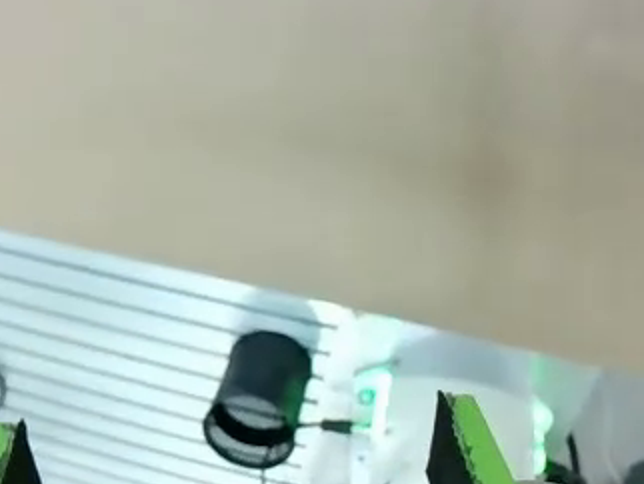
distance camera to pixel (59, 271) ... 0.646 metres
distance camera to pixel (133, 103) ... 0.407 metres
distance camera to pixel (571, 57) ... 0.368 metres
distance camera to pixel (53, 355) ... 0.691 metres
